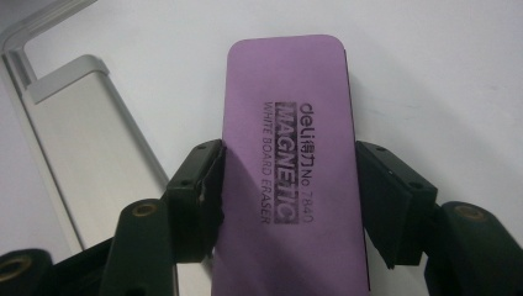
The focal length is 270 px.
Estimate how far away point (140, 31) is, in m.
0.166
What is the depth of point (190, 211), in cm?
6.8
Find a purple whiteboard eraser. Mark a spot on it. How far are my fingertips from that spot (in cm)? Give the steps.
Where the fingertips would meet: pixel (282, 163), depth ≈ 11.2 cm
Purple whiteboard eraser: pixel (289, 252), depth ≈ 7.8 cm
Ahead = object depth − fingertip depth = 7.8 − 11.2 = -3.4 cm
Right of the fingertips ≈ -0.1 cm
Down from the fingertips ≈ 2.4 cm
Total distance = √(ahead² + right² + down²) = √((-3.4)² + (-0.1)² + 2.4²) = 4.2 cm
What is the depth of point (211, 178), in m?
0.077
